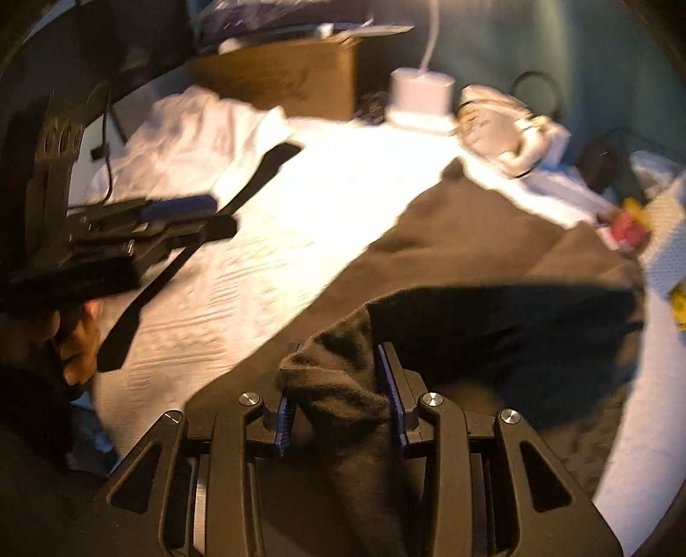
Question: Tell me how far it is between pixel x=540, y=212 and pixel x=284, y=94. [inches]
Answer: 14.2 in or so.

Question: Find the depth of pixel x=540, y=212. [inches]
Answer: It's roughly 9.0 in from the lens.

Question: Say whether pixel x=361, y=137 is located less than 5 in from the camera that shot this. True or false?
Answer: false

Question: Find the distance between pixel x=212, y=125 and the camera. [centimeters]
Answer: Around 26.6 cm.

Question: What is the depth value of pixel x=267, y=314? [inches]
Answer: Its depth is about 7.1 in.

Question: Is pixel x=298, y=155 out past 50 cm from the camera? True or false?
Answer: false

